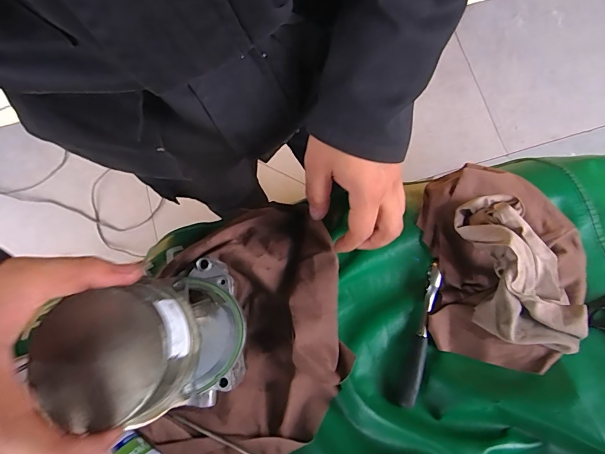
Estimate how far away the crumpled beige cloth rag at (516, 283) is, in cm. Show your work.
Edges: (479, 196), (567, 353)
True span across the line of sight ≈ 17.2 cm
Span in pixels = √((567 - 479)² + (353 - 196)²) = 180 px
Focal length ≈ 380 px
Depth = focal length · true span / span in pixels = 380 · 17.2 / 180 = 36.3 cm
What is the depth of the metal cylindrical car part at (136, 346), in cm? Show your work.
Edges: (27, 382), (245, 322)
True span across the line of sight ≈ 16.8 cm
Span in pixels = √((245 - 27)² + (382 - 322)²) = 226 px
Depth = focal length · true span / span in pixels = 380 · 16.8 / 226 = 28.2 cm
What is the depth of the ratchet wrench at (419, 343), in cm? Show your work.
Edges: (438, 262), (402, 406)
True span across the line of sight ≈ 14.4 cm
Span in pixels = √((438 - 402)² + (406 - 262)²) = 148 px
Depth = focal length · true span / span in pixels = 380 · 14.4 / 148 = 37.0 cm
